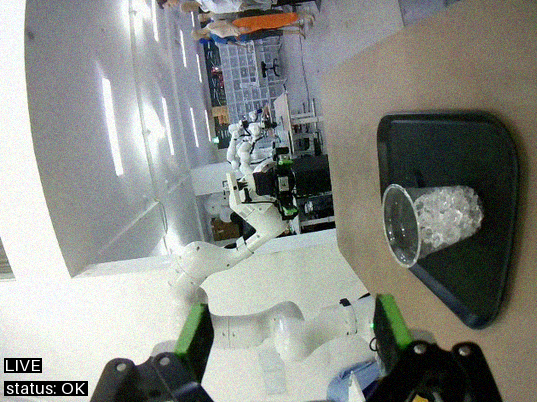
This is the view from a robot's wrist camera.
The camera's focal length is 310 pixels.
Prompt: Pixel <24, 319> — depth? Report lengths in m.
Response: 1.94m

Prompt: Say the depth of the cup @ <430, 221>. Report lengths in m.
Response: 0.28m

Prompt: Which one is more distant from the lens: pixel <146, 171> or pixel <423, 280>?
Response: pixel <146, 171>

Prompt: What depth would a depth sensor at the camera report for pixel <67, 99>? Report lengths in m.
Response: 2.10m

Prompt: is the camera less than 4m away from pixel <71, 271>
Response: yep

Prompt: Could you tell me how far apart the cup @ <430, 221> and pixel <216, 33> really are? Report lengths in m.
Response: 4.29m

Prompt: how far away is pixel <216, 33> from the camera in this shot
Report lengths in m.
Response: 3.76m

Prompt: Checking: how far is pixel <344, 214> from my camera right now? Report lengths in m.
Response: 0.90m

